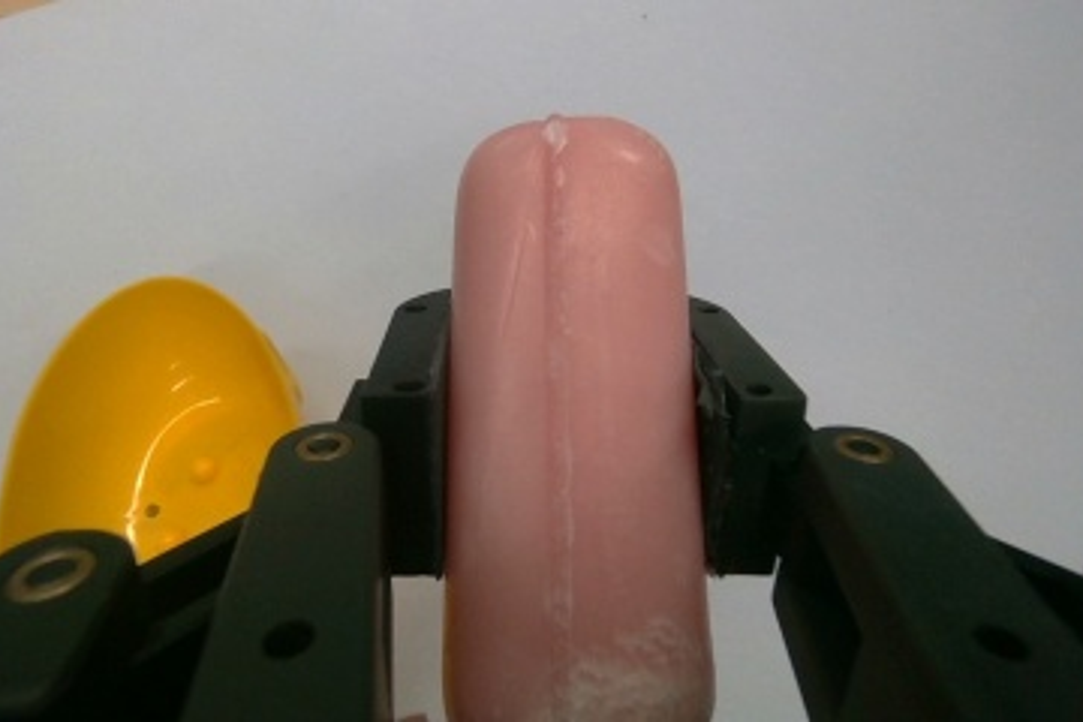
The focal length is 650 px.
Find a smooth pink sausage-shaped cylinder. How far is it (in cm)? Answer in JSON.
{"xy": [579, 618], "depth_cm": 7.2}
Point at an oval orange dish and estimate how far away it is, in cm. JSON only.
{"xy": [166, 398], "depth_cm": 18.5}
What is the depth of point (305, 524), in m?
0.064
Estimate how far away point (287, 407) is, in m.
0.168
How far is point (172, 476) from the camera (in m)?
0.185
